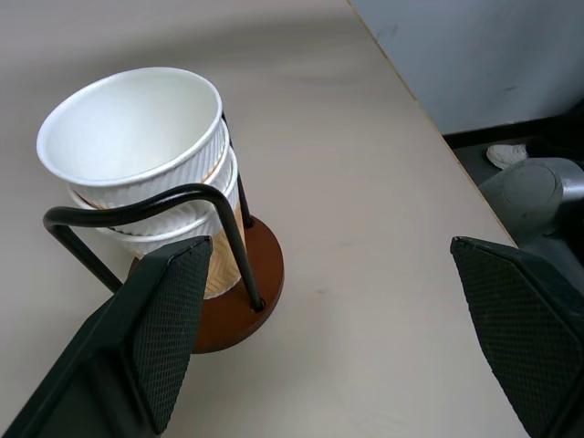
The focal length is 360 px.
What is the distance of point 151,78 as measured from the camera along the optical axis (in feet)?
0.541

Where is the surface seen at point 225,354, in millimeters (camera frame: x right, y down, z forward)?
(-39, 80, 215)

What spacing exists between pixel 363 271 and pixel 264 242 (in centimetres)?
7.0

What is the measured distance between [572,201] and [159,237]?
1.272 feet

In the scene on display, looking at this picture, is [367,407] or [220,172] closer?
[220,172]

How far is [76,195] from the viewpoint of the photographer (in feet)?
0.476

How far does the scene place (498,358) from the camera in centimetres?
8.0

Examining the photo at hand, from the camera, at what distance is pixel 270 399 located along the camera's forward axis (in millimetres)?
198

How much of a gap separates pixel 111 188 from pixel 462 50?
40.53 inches

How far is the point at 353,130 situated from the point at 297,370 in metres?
0.210

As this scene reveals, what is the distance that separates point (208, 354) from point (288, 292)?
0.203ft

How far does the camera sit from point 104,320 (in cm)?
6.3

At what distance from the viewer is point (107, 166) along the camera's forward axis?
17.4cm

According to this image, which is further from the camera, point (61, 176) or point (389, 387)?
point (389, 387)

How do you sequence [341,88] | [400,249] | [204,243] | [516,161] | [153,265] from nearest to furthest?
[153,265], [204,243], [400,249], [341,88], [516,161]

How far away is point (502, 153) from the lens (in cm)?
112.1

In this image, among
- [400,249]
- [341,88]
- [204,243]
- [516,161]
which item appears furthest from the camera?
[516,161]

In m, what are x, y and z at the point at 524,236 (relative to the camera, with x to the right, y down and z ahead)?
(0.251, 0.017, 0.382)

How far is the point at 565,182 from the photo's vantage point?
0.351 metres

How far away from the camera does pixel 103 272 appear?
0.528 feet

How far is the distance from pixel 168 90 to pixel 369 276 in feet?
0.532

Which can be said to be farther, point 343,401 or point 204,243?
point 343,401

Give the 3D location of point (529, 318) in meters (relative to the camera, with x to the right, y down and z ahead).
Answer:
(0.047, 0.019, 0.069)
